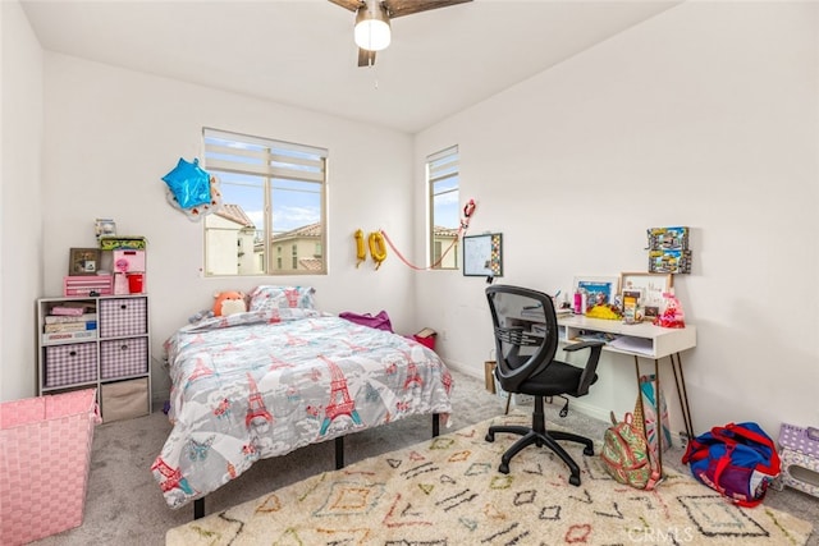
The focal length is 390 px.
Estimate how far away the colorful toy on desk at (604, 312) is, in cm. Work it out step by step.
Edge pixels: (585, 313), (620, 316)
Physical span ≈ 24.0 cm
Span in pixels = √((620 - 585)² + (316 - 313)²) = 35 px
Distance = focal length × physical span / span in pixels = 390 × 24.0 / 35 = 267.4 cm
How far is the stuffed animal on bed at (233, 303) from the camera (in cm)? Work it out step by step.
Edge pixels: (212, 305), (246, 305)
Physical span ≈ 30.3 cm
Span in pixels = 246 - 212 = 34 px
Distance = focal length × physical span / span in pixels = 390 × 30.3 / 34 = 347.6 cm
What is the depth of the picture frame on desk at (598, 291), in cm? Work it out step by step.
Edge pixels: (573, 288), (617, 288)
Physical span ≈ 32.6 cm
Span in pixels = 617 - 573 = 44 px
Distance = focal length × physical span / span in pixels = 390 × 32.6 / 44 = 289.0 cm
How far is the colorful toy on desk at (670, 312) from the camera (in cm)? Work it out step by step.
Edge pixels: (670, 291), (670, 328)
Physical span ≈ 22.2 cm
Span in pixels = 328 - 291 = 37 px
Distance = focal length × physical span / span in pixels = 390 × 22.2 / 37 = 234.0 cm
